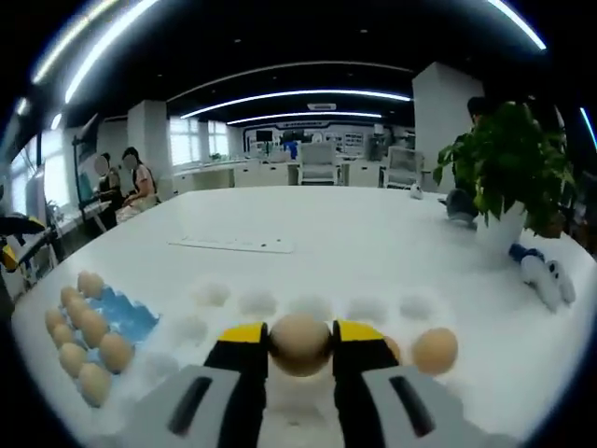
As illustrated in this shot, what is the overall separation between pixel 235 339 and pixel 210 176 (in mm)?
3507

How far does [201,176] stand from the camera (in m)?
2.879

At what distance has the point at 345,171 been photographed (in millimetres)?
2395

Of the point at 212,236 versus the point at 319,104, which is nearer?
the point at 212,236

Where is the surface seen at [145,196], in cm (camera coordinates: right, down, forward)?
(-168.5, -37.7, 161.3)

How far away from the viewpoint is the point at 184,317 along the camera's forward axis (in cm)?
15.5

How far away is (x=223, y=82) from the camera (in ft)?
10.078

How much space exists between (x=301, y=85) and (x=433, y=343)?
5.093 meters

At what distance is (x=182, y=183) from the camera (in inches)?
108.58

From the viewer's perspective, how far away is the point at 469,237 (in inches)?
13.70

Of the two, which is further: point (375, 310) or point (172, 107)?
point (172, 107)

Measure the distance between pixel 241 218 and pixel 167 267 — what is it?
0.828 ft

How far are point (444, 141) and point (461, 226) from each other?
251.8 cm

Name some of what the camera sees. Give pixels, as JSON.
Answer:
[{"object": "potted plant", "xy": [508, 182]}]

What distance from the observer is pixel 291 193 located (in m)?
0.756

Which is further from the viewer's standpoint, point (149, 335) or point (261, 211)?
point (261, 211)

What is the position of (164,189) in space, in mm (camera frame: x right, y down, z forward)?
(-2487, -756, 2913)

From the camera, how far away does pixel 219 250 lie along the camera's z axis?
0.348 metres
